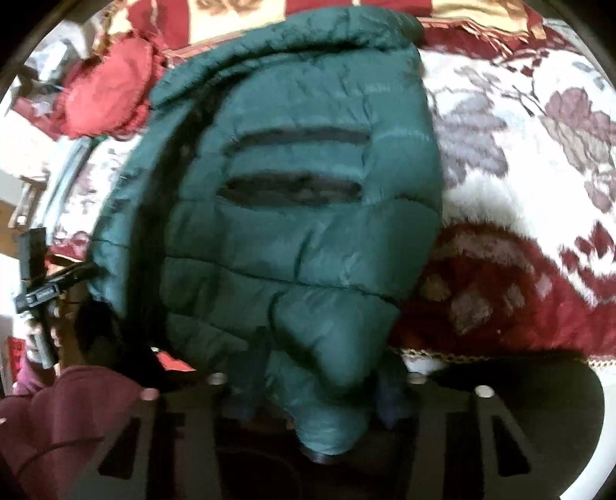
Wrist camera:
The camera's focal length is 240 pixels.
### Distance of point [128, 311] from the lens? A rough figure will do.
The distance from the camera to point [128, 311] is 191 mm.

### Compute the depth of point [202, 204] in camera coordinates. A rough figure will do.
The distance between the lens and point [202, 204] is 166 mm.

### camera to point [180, 256] distance pls
A rough figure will do.
From the lens, point [180, 256] is about 167 mm away.

### is point [504, 293] behind point [193, 205] depth-wise
(yes/no)
No

